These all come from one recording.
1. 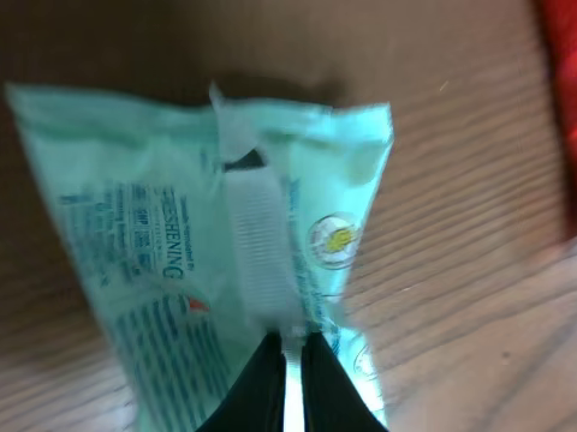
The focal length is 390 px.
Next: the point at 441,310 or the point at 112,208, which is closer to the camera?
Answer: The point at 112,208.
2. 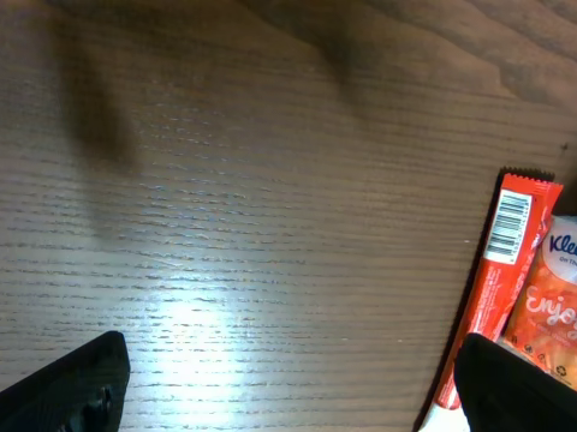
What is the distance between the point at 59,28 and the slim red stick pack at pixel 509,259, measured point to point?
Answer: 200mm.
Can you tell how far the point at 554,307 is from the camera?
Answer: 179mm.
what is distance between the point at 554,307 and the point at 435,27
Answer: 137mm.
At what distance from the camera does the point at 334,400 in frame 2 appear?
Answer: 193mm.
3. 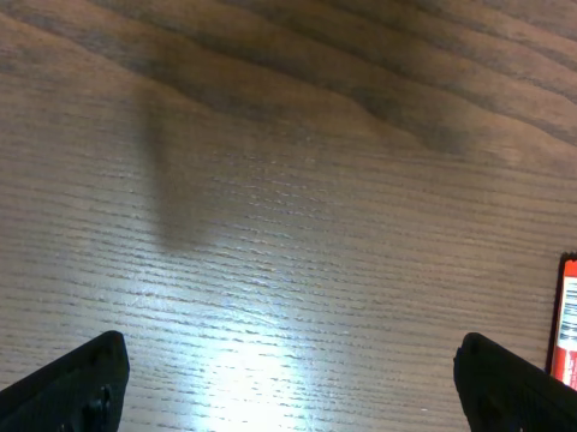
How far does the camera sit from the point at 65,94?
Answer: 138mm.
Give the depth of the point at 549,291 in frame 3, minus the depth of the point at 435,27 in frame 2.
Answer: 27mm.
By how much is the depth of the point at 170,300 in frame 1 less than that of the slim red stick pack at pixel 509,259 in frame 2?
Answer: 76mm.
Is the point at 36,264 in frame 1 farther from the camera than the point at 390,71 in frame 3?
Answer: No.
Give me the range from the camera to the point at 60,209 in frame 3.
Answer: 146mm.
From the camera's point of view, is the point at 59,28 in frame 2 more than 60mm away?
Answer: Yes.
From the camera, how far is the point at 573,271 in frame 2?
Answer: 172mm.
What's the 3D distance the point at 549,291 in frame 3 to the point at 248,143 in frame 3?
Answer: 151mm.
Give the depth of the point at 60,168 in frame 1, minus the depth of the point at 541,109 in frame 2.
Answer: -78mm.
